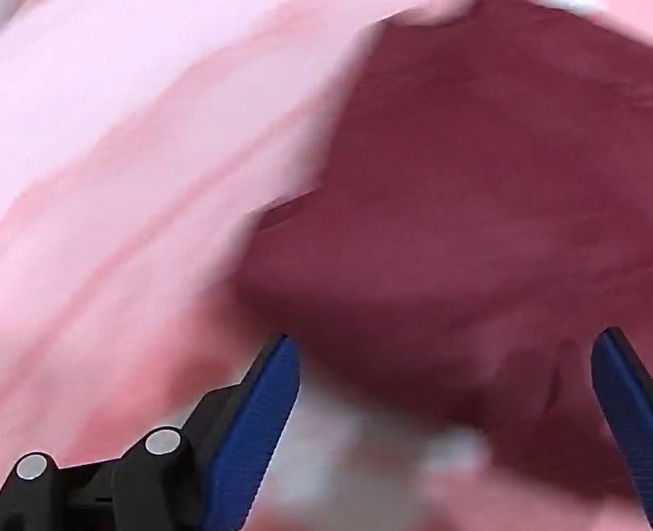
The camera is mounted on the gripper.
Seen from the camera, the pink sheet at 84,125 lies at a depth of 27 cm.
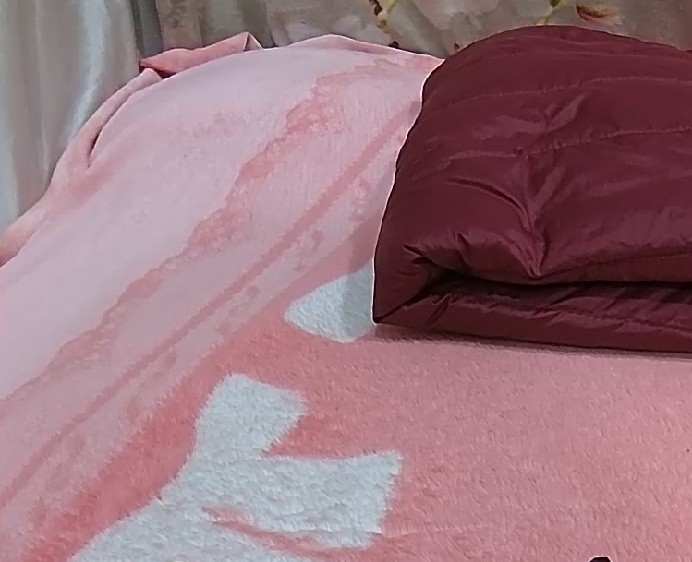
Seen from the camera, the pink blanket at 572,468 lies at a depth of 16 cm.
